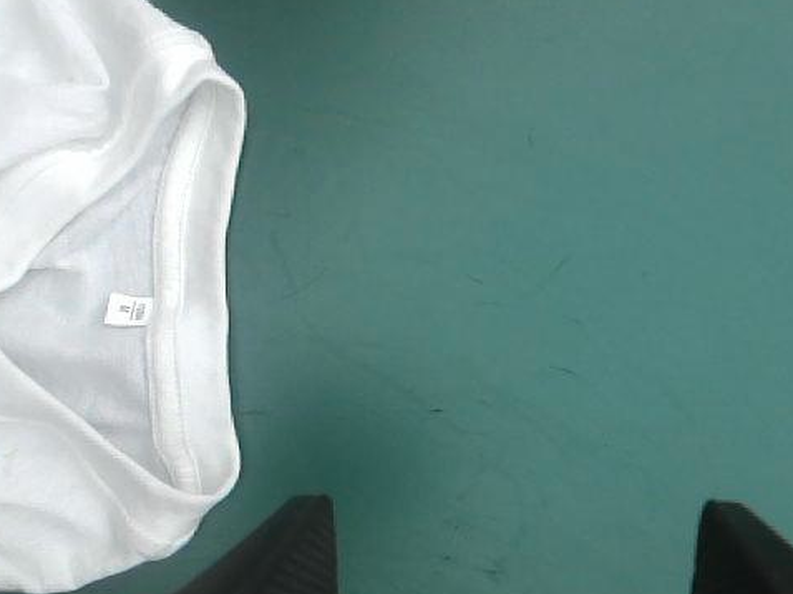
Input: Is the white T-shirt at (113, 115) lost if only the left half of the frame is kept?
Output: No
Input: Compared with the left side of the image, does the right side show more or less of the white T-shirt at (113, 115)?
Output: Less
